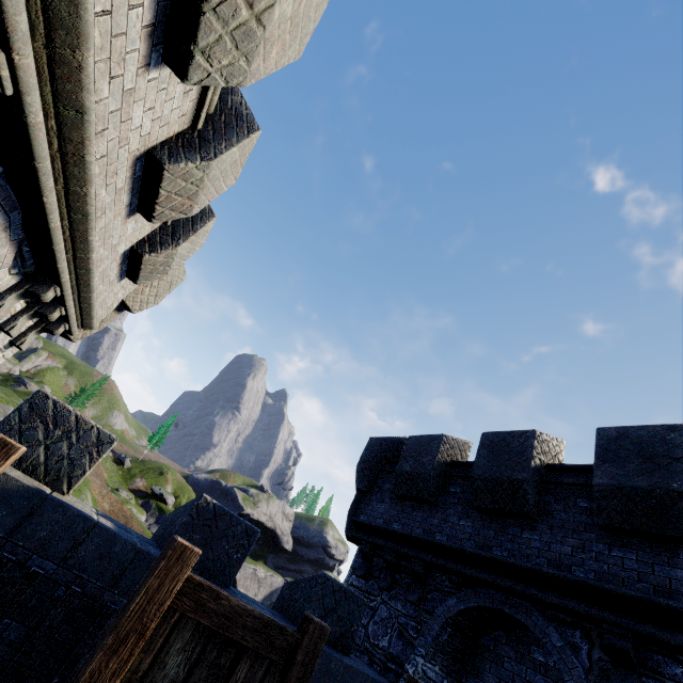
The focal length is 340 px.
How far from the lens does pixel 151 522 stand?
49.4m

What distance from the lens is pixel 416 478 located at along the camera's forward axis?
923 centimetres

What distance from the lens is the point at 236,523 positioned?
243 inches

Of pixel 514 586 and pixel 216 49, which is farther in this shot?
pixel 514 586

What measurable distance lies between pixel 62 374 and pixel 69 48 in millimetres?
85589

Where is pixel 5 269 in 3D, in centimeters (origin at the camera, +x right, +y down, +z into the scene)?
(-438, -94, 446)

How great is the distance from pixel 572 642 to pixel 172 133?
9.66 m

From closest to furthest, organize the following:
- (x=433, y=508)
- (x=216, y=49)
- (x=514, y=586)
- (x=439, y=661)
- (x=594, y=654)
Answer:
(x=216, y=49) → (x=594, y=654) → (x=514, y=586) → (x=439, y=661) → (x=433, y=508)

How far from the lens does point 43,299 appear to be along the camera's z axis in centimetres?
534

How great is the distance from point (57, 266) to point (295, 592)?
23.9 feet

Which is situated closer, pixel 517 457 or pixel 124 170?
pixel 124 170

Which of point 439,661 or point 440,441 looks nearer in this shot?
point 439,661

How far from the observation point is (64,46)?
2.38 meters

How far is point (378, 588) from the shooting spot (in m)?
8.87

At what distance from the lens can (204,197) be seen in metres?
5.46

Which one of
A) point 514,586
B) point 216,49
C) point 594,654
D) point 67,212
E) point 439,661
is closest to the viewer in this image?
point 216,49

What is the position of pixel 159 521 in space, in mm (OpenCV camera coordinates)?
(-26624, 26312, 49969)

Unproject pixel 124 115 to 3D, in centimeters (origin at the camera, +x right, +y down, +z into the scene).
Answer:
(-214, -223, 337)

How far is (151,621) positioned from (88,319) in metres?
7.49

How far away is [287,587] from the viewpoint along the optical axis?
7332 millimetres

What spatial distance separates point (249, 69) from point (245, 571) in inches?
3170

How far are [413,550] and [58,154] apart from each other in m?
9.75

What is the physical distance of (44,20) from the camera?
221 centimetres
